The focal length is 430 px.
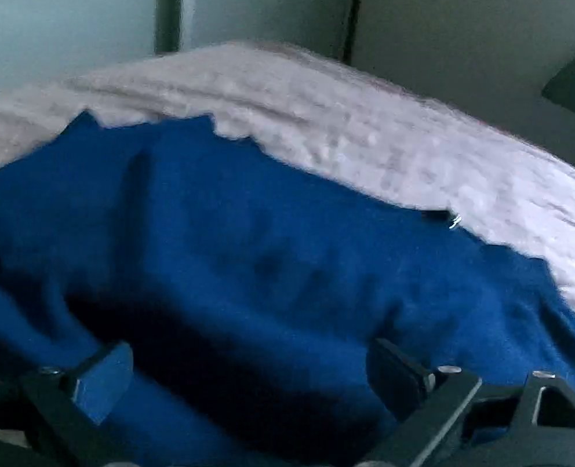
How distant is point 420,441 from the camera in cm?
6.5

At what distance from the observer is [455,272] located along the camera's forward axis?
27.9 centimetres

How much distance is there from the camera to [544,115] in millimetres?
1194

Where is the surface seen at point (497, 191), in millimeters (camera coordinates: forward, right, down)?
(413, 218, -44)

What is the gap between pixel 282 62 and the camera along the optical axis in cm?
67.3

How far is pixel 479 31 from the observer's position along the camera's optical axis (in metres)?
1.225

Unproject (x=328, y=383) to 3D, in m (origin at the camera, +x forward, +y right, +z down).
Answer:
(0.165, 0.017, 0.059)

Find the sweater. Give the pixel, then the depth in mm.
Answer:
(254, 262), 248 mm

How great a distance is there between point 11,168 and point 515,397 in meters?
0.321

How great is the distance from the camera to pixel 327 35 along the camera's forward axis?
142.3 cm

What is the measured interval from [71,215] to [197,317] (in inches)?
5.02

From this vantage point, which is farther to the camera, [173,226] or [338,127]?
[338,127]

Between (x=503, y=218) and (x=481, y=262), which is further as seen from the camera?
(x=503, y=218)

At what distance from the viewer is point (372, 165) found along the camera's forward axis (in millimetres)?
406

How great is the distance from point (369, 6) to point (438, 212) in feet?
4.493

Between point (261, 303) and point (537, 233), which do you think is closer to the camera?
point (261, 303)

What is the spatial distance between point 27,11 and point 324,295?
31.97 inches

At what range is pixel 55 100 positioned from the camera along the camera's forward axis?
42.8 cm
